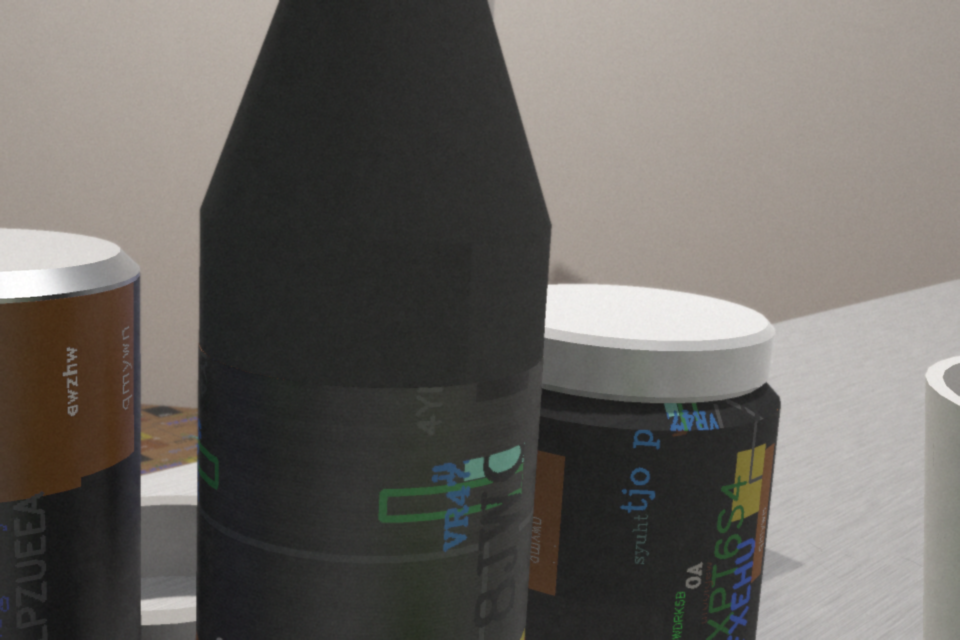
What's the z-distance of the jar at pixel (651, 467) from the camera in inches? 11.1 inches
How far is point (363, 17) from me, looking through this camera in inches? 7.4 inches
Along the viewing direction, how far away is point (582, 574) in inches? 11.4 inches
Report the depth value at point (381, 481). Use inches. 7.5 inches
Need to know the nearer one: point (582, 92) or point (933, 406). point (933, 406)
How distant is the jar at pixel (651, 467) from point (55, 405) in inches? 5.2 inches
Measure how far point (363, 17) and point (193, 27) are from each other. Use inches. 123.1 inches
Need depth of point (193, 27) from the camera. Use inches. 123.9 inches
